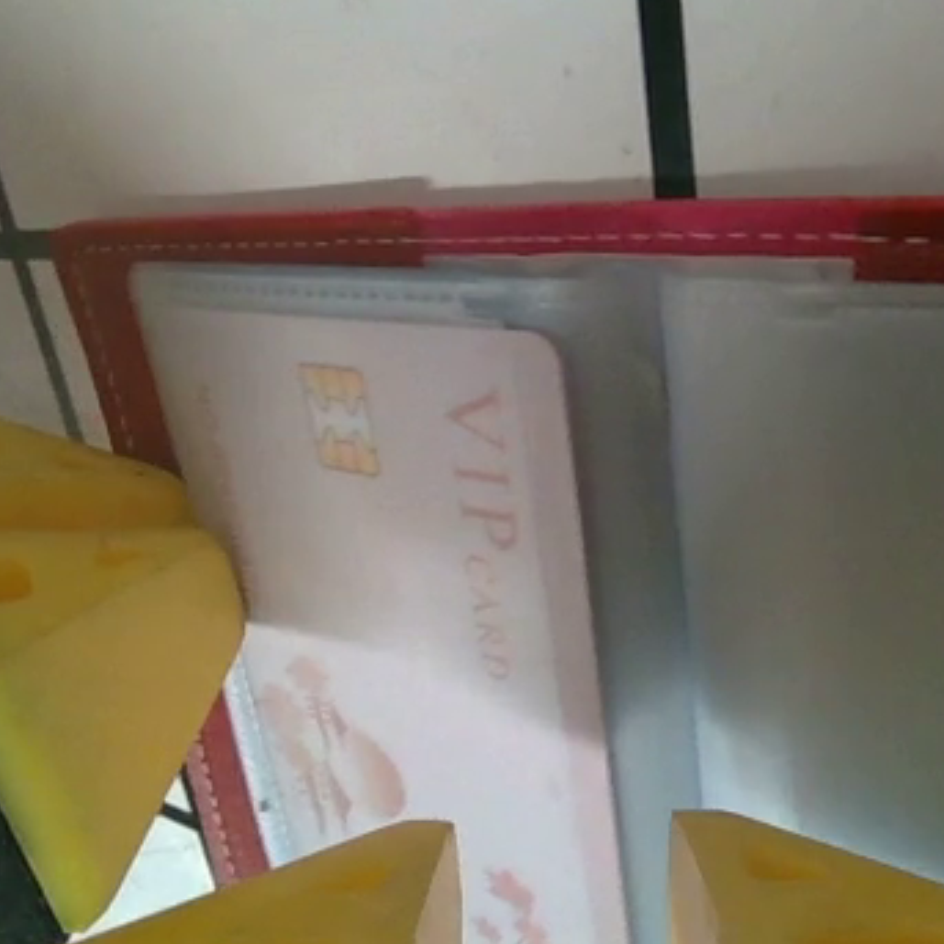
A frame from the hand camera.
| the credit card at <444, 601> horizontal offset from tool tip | 1.2 cm to the left |
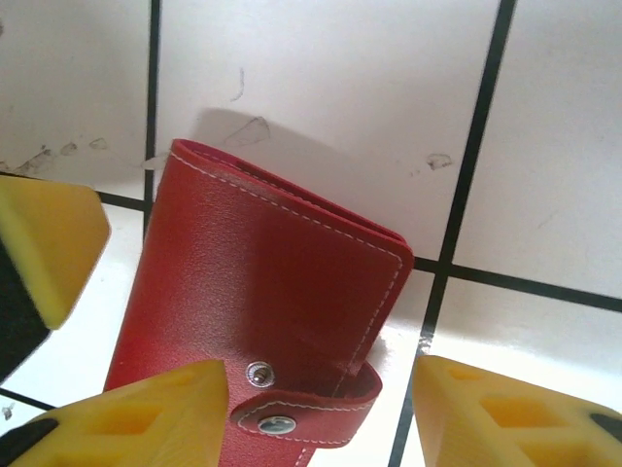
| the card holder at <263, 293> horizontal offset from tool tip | 1.5 cm to the left |
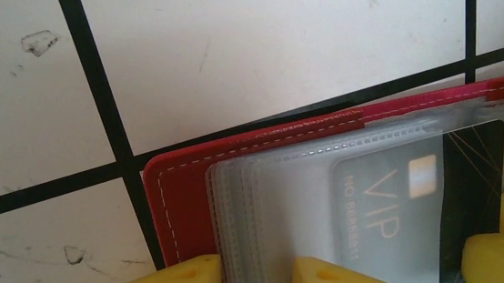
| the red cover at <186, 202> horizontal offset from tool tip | 1.7 cm to the left |
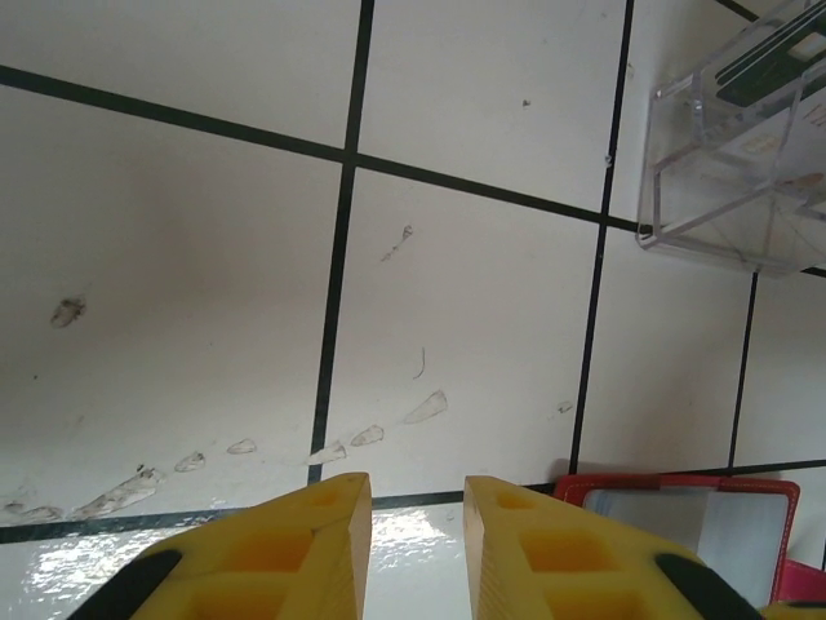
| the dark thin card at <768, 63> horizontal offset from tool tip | 12.2 cm to the right |
